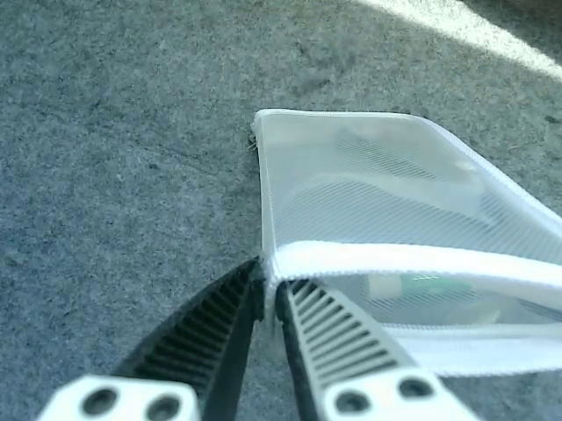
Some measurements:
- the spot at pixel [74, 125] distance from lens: 306mm
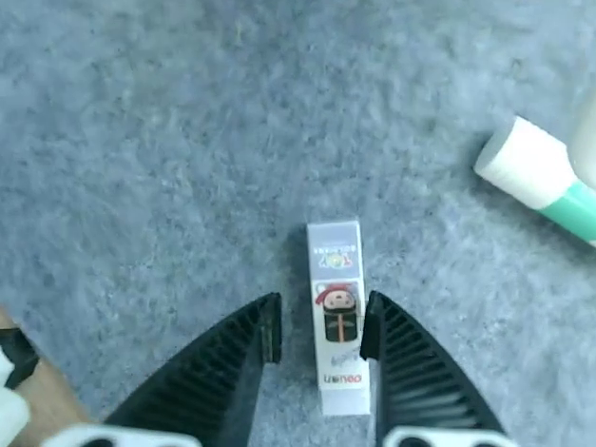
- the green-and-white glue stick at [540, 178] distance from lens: 124mm
